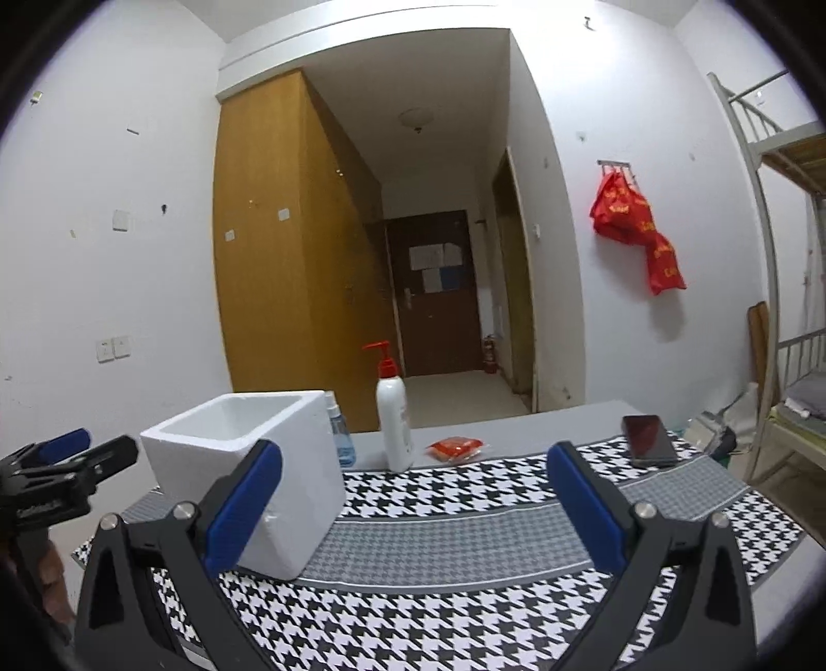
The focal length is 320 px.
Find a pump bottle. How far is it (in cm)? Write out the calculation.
Pixel: (394, 422)
Endpoints: (376, 409), (407, 403)
Span in pixels = √((407 − 376)² + (409 − 403)²) = 32 px
Physical span ≈ 4.7 cm
Distance from the camera = focal length × physical span / span in pixels = 320 × 4.7 / 32 = 47.0 cm
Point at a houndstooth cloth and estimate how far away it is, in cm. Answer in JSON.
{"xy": [464, 593], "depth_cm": 22.2}
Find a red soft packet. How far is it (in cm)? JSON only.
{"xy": [457, 446], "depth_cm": 47.7}
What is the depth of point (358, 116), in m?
2.04
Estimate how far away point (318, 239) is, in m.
1.63
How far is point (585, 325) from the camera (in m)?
1.27
